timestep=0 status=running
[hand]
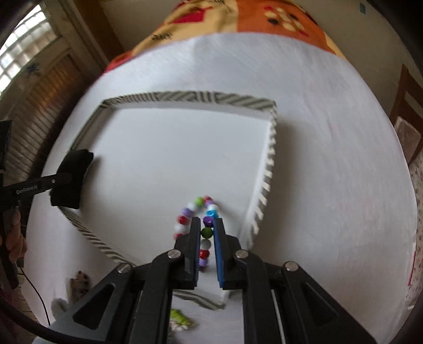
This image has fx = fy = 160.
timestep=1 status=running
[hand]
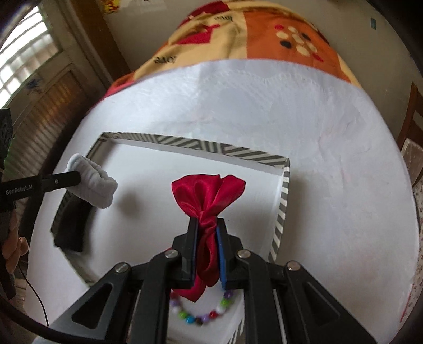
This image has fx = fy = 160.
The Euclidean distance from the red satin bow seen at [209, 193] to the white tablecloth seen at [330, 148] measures 7.8in.
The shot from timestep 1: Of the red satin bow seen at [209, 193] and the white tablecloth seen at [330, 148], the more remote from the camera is the white tablecloth.
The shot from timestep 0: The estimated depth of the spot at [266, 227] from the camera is 5.9in.
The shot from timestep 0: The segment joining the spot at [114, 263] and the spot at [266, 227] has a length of 7.2in.
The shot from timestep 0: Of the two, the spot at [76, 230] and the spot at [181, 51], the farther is the spot at [181, 51].
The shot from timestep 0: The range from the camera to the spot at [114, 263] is 6.4in.
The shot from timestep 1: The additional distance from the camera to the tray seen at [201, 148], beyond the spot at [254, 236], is 1.8in.
